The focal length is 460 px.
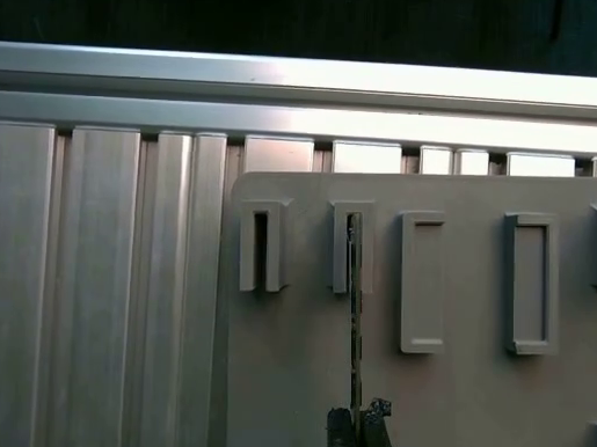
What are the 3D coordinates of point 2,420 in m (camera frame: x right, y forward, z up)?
(-0.134, 0.212, -0.090)

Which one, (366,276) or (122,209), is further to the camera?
(122,209)

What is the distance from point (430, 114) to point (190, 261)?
12.7 centimetres

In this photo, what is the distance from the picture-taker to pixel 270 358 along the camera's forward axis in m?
0.201

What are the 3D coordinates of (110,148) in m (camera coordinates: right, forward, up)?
(-0.085, 0.212, 0.034)

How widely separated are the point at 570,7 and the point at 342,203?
1.147 m

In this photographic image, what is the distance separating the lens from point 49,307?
21.2cm

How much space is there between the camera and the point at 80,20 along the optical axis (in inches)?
42.82

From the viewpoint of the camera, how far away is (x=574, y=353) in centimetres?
19.3

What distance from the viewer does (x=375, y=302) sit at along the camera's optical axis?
198 mm

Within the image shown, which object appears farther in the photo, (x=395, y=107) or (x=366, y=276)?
(x=395, y=107)

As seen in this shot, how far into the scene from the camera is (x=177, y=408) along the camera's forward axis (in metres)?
0.208

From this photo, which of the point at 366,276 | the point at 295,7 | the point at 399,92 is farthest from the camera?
the point at 295,7

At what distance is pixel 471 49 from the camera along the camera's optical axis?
3.367 ft

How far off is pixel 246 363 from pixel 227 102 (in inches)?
4.61

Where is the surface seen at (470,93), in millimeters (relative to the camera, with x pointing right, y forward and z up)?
(78, 204, 59)

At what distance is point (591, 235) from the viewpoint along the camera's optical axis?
0.636 ft

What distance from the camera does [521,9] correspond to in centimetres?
102.7

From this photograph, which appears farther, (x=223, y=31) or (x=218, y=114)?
(x=223, y=31)

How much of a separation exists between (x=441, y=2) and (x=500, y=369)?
41.03 inches

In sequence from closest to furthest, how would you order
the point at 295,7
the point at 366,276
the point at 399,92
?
the point at 366,276, the point at 399,92, the point at 295,7

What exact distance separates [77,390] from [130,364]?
0.027 metres

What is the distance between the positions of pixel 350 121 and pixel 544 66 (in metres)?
1.023
